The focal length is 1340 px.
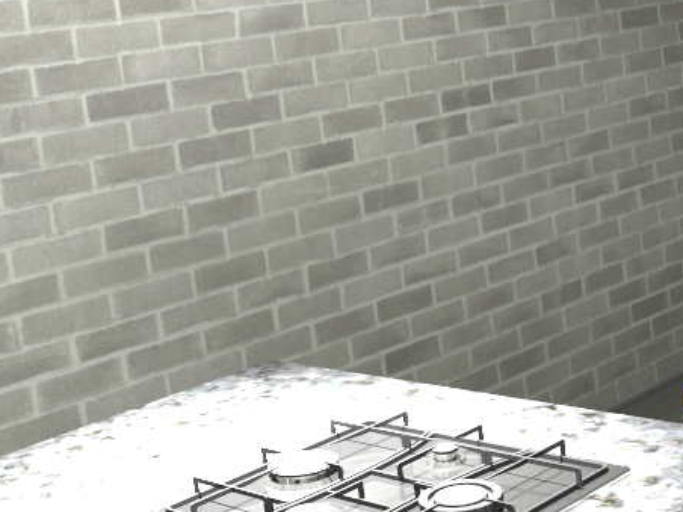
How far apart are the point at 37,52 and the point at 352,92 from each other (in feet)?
3.63

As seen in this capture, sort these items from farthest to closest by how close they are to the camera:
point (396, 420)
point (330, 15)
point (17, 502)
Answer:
point (330, 15) → point (396, 420) → point (17, 502)

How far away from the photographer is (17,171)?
3.37 metres

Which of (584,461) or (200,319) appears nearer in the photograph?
(584,461)

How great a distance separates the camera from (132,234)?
3.61 m

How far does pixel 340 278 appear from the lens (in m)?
4.15

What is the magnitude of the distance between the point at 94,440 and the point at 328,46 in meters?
2.06

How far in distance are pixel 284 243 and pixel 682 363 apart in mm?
2215

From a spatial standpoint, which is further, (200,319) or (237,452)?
(200,319)

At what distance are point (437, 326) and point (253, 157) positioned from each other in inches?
38.0

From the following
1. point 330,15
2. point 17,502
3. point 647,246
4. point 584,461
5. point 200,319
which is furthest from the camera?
point 647,246

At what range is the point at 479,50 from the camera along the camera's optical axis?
4.55m

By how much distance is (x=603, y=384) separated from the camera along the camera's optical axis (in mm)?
5115

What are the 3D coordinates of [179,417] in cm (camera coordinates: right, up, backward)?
(-28, -28, -234)

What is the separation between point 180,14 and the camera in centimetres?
368

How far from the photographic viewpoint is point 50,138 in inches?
135

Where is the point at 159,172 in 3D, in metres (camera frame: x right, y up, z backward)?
(-0.50, 0.23, -3.66)

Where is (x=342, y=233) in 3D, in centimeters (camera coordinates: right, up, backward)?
(0, 7, -414)

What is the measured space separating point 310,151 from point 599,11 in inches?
61.7

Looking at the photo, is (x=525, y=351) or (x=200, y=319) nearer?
(x=200, y=319)

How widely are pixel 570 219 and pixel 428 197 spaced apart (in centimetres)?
78

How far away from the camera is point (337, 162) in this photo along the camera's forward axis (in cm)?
411

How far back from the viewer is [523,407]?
215 centimetres
